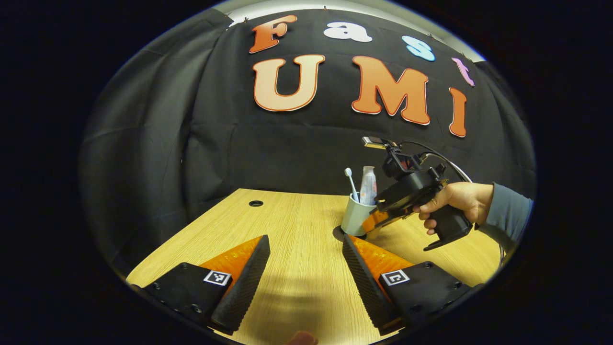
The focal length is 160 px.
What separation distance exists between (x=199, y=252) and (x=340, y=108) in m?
0.759

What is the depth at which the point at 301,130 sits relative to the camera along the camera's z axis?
626 mm

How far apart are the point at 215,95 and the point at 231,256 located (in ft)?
2.594

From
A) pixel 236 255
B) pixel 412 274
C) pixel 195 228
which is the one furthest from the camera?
pixel 195 228

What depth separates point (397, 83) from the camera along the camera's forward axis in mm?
483

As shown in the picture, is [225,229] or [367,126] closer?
[225,229]

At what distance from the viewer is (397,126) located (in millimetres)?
571

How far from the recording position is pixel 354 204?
370 millimetres

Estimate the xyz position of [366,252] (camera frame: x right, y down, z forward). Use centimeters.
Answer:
(5.0, 7.3, 10.7)

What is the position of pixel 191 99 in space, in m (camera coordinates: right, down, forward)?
(-0.520, -0.395, 0.455)

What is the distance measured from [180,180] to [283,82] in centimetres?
66.9

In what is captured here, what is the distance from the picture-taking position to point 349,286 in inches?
9.21

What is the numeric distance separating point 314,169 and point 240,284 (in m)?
0.640

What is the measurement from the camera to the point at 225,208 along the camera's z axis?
0.547m

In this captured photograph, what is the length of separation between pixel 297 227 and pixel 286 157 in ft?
1.172

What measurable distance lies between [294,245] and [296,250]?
0.082 ft

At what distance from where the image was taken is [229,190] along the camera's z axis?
0.747 m

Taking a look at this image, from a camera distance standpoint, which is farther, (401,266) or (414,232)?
(414,232)

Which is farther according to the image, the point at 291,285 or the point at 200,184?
the point at 200,184

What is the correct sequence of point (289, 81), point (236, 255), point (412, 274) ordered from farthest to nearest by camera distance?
1. point (289, 81)
2. point (236, 255)
3. point (412, 274)

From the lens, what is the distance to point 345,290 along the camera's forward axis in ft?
0.736

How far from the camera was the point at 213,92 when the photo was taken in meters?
0.536

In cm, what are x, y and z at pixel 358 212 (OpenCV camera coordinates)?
(13.1, 10.4, 36.5)
